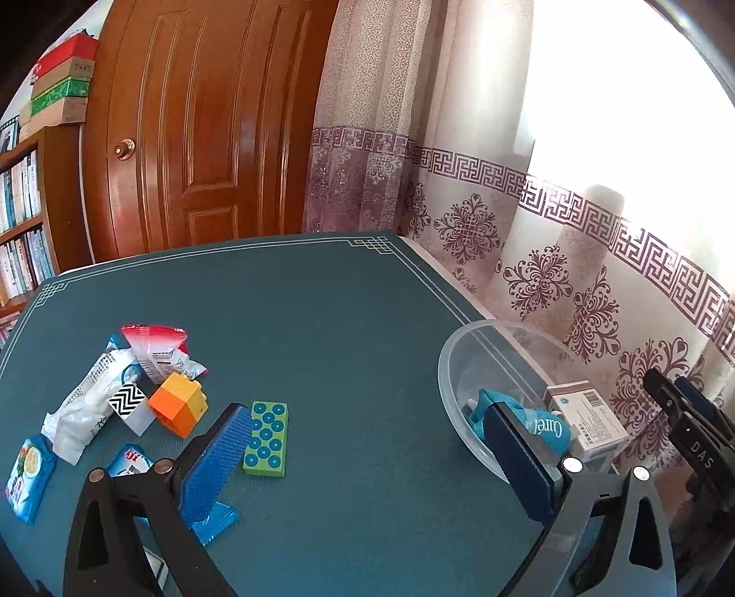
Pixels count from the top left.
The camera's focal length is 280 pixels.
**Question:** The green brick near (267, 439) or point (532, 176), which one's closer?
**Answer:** The green brick near (267, 439).

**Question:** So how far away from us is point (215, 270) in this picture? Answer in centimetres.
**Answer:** Roughly 35.3 cm.

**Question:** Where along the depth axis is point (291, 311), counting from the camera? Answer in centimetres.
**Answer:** Roughly 31.5 cm.

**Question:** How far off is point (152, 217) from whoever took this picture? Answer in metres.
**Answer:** Roughly 0.656 m.

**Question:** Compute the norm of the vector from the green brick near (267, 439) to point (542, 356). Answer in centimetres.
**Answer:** Roughly 31.5 cm.

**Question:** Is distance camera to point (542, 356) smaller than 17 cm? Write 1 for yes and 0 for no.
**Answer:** 0

